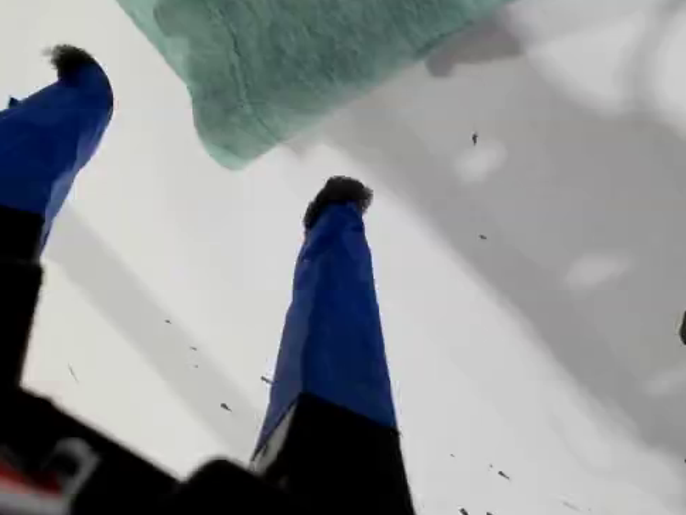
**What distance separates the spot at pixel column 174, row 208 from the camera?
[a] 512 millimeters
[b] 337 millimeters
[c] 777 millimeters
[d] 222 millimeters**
d

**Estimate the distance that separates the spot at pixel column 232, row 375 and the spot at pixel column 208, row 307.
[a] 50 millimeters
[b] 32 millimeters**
b

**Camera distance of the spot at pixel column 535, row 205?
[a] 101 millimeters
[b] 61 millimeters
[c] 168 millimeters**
c

